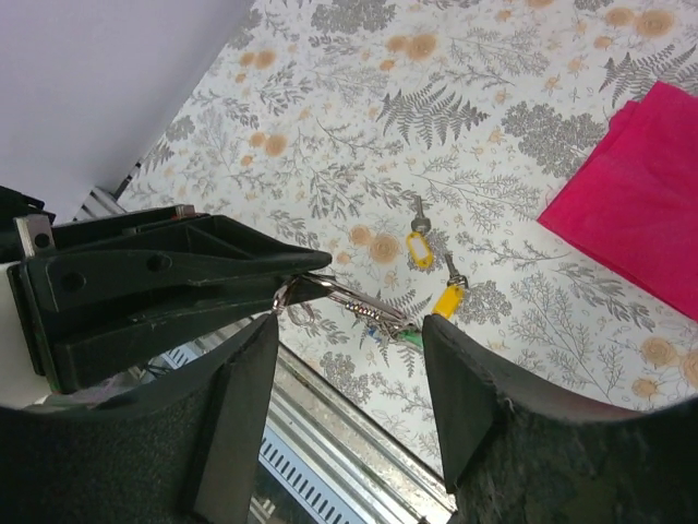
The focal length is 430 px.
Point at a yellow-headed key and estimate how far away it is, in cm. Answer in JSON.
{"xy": [449, 300], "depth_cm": 50.8}
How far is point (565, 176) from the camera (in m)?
0.503
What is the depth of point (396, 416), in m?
0.500
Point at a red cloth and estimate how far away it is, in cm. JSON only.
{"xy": [626, 210], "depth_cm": 44.3}
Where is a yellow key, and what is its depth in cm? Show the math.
Pixel: (420, 251)
Opposite edges: (411, 232), (428, 268)
Apparent size = √((428 − 411)² + (268 − 232)²) = 40 px
Actual size ≈ 5.1 cm
Depth = focal length × actual size / apparent size = 430 × 5.1 / 40 = 54.8 cm
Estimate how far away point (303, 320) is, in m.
0.577
